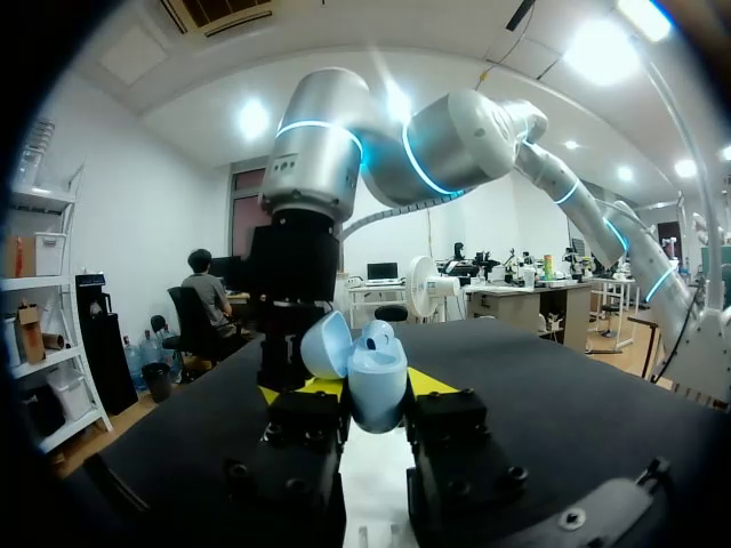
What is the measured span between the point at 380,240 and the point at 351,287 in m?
0.753

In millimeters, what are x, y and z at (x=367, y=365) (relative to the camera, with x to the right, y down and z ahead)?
(-4, 35, 93)

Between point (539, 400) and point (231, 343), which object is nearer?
point (539, 400)

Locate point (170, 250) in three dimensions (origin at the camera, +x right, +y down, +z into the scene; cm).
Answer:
(-213.0, -29.6, 180.1)

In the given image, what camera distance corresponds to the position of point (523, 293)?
1.331 meters

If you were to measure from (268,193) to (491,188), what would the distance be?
305.2cm

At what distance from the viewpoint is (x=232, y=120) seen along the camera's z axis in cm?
164.9

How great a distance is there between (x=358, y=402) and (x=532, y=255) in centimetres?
330.1

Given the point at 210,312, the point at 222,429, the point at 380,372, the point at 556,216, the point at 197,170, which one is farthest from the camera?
the point at 556,216

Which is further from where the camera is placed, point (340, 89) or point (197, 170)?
point (197, 170)

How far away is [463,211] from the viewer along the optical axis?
2619 mm

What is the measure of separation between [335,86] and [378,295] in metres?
2.287

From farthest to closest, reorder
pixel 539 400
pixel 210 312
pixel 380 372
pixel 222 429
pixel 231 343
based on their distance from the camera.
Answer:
pixel 231 343, pixel 210 312, pixel 539 400, pixel 222 429, pixel 380 372

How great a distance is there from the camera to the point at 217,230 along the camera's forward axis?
2.627 m

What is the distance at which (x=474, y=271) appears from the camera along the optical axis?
1697mm

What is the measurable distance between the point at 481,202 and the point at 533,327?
178.2 centimetres

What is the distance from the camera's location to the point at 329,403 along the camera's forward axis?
0.255 ft

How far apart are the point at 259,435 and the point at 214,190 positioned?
3.389m

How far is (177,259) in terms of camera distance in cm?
191.2

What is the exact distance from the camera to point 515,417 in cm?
19.4

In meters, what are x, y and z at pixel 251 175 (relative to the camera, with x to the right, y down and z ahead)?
(-1.697, -1.418, 2.745)

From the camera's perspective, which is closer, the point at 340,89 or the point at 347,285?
the point at 340,89

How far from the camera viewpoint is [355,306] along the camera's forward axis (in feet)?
8.009
